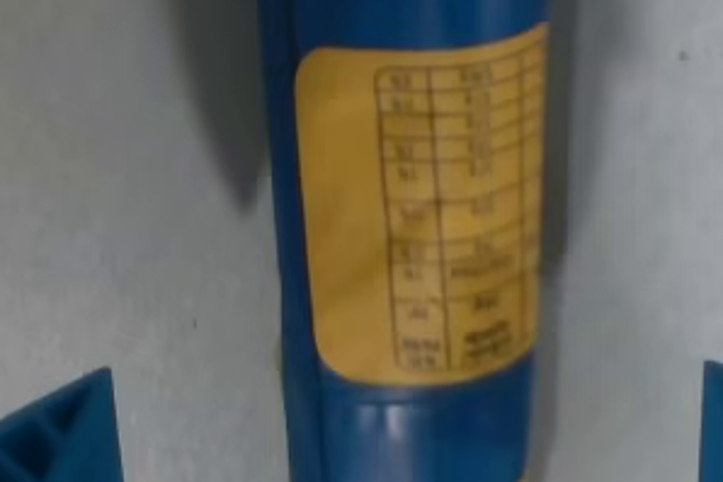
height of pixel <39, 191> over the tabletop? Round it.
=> 0 in
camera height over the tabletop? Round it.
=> 9 in
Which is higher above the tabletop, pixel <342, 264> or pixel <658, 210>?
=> pixel <342, 264>
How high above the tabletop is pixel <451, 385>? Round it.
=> 1 in
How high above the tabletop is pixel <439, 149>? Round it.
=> 1 in
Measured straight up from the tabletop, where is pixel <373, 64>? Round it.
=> 1 in
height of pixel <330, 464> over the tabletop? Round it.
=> 1 in
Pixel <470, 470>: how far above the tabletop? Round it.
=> 1 in
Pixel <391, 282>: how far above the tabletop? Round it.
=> 1 in
